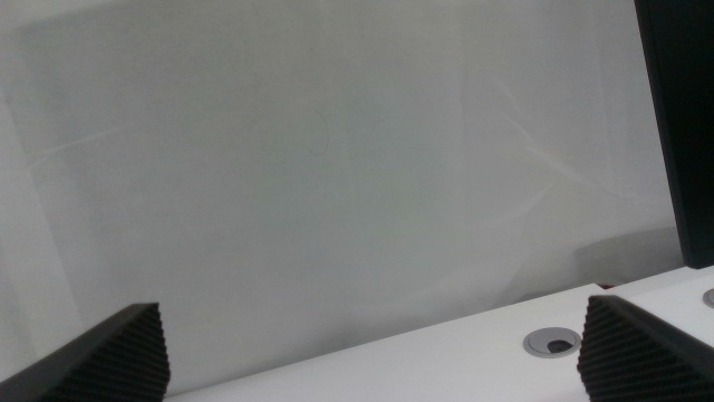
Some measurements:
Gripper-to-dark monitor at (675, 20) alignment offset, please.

Right: 24.3 centimeters and up: 7.0 centimeters.

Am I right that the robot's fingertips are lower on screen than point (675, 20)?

Yes.

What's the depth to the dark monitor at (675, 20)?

39.6 centimeters.

